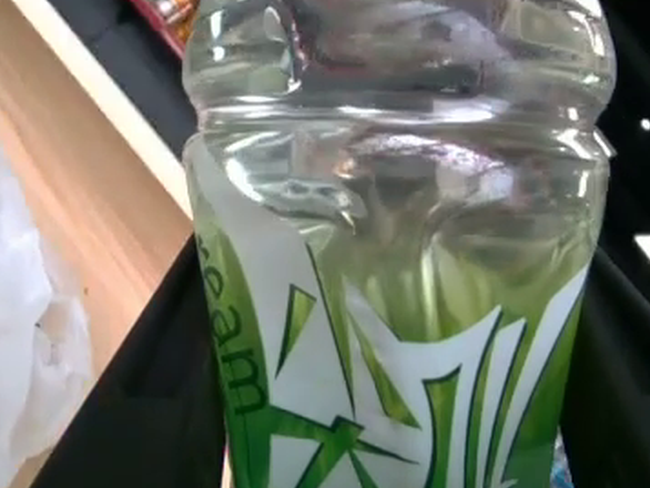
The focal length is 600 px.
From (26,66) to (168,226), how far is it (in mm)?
178

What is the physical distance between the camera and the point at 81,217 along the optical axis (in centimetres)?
49.9

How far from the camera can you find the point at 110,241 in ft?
1.635

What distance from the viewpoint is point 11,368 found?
0.286m

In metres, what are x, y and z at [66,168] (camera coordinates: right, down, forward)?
(-0.213, -0.063, 0.500)

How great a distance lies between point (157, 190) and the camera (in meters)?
0.499

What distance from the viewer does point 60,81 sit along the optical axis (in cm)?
50.2

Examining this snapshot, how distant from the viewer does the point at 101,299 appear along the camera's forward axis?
49.3 centimetres

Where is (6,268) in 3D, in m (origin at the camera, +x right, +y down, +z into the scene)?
(-0.169, 0.013, 0.321)

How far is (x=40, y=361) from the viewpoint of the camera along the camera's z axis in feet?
0.963

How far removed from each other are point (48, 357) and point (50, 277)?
0.051 meters

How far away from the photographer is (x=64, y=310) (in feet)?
1.057

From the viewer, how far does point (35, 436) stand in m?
0.260

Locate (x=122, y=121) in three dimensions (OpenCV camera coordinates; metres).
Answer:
(-0.147, -0.090, 0.440)
